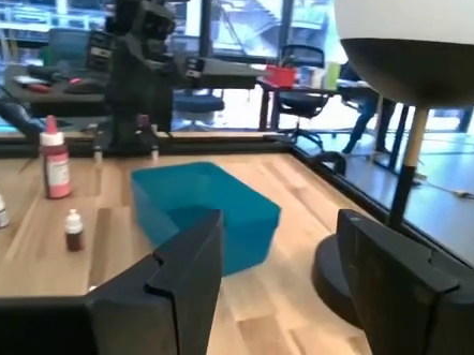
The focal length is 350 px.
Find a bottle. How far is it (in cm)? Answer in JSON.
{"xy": [54, 147], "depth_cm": 48.8}
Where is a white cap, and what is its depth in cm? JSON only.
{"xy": [72, 224], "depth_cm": 38.5}
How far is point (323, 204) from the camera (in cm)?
57.8
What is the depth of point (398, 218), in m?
0.35
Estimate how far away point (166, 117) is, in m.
1.04
